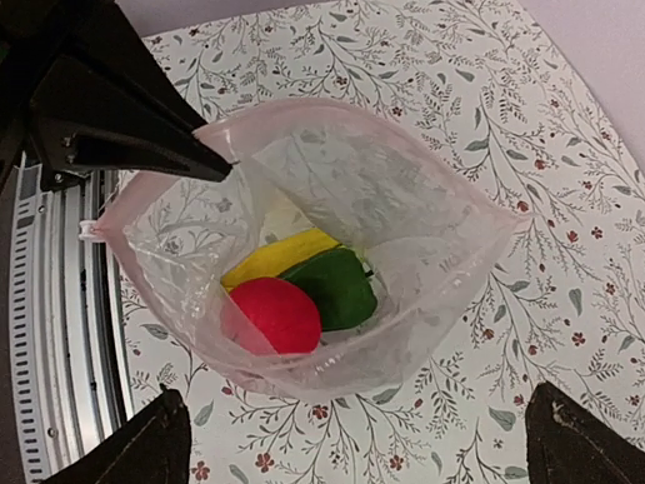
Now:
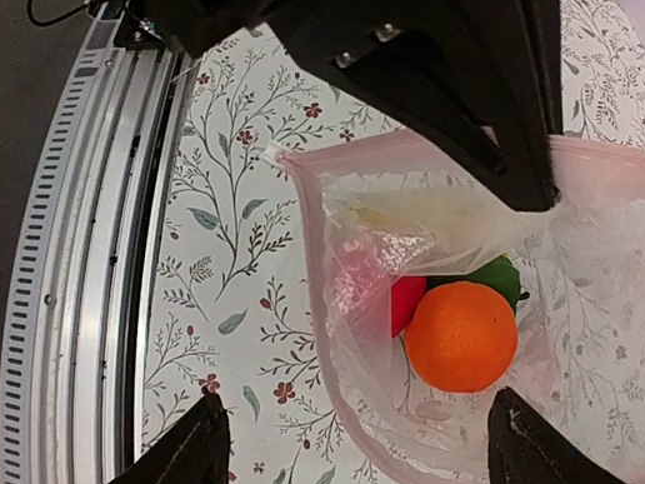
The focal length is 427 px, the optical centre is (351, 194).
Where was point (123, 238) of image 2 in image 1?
[96, 364]
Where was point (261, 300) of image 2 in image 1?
[223, 389]
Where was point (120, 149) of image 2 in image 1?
[72, 286]
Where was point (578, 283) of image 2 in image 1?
[514, 288]
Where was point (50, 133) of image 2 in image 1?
[11, 286]
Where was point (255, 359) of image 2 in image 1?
[232, 440]
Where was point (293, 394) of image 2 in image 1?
[272, 462]
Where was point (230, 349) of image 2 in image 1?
[209, 437]
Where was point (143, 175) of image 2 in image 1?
[97, 304]
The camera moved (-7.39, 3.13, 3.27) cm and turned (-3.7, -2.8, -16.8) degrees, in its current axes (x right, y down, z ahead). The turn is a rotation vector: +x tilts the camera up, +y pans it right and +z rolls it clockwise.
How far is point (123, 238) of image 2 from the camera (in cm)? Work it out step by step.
Match in image 1: (96, 364)
Lens distortion: too large to triangulate
Depth by eye ≈ 35.5 cm
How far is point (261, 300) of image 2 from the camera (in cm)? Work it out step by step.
Match in image 1: (223, 389)
Lens distortion: too large to triangulate
Depth by eye ≈ 35.3 cm
